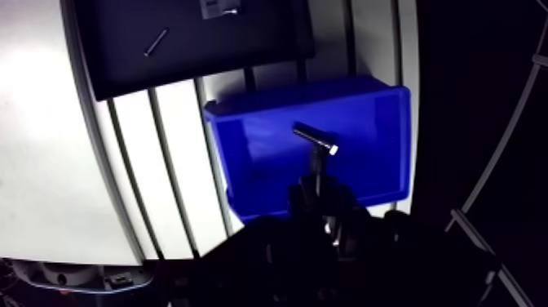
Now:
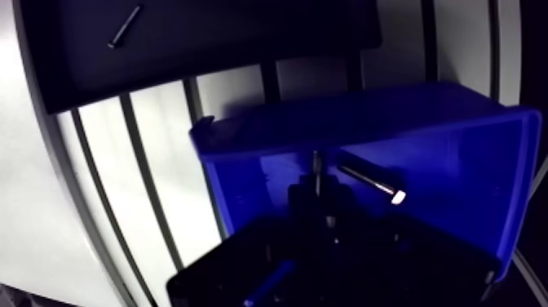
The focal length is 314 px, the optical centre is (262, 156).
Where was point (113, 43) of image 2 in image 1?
[148, 53]
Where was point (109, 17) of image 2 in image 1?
[144, 35]
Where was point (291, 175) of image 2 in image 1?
[264, 137]
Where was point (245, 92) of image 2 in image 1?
[233, 86]
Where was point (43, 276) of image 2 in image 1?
[63, 241]
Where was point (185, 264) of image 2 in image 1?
[188, 212]
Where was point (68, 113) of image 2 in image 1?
[105, 102]
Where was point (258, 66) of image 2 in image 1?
[242, 70]
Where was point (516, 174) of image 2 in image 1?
[401, 127]
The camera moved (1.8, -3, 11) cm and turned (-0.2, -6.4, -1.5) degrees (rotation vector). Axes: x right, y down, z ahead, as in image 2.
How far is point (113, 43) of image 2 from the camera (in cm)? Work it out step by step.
Match in image 1: (148, 53)
Lens distortion: too large to triangulate
Estimated depth ≈ 16.9 cm
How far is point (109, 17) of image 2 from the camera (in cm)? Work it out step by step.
Match in image 1: (144, 35)
Lens distortion: too large to triangulate
Estimated depth ≈ 16.8 cm
